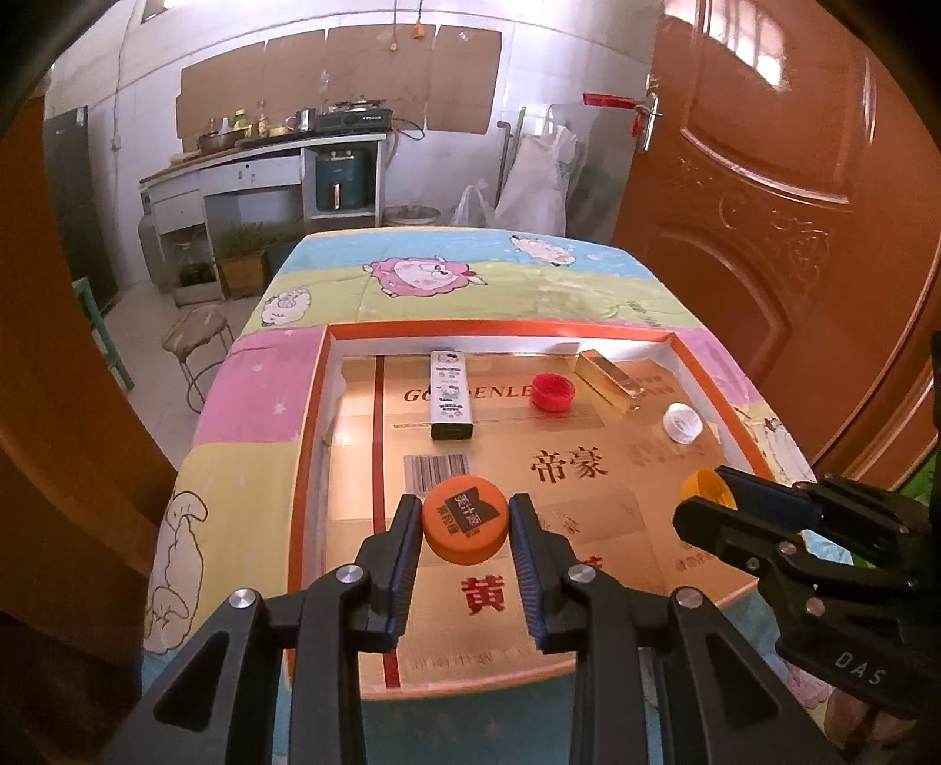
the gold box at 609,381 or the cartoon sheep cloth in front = The gold box.
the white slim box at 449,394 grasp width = 2.5 centimetres.
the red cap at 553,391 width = 3.1 centimetres.
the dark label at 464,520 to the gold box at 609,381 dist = 18.2 centimetres.
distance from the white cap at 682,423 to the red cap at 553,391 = 10.1 centimetres.
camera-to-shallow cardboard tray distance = 18.0 centimetres.
